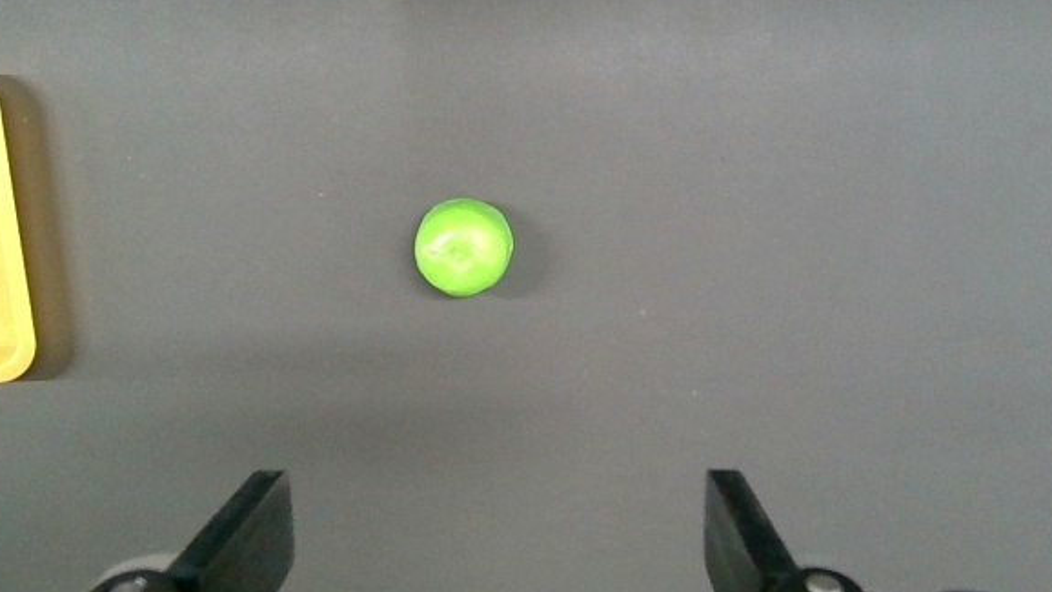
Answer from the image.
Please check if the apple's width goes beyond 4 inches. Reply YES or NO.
NO.
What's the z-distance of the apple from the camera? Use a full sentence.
The estimated depth of the apple from the camera is 21.3 inches.
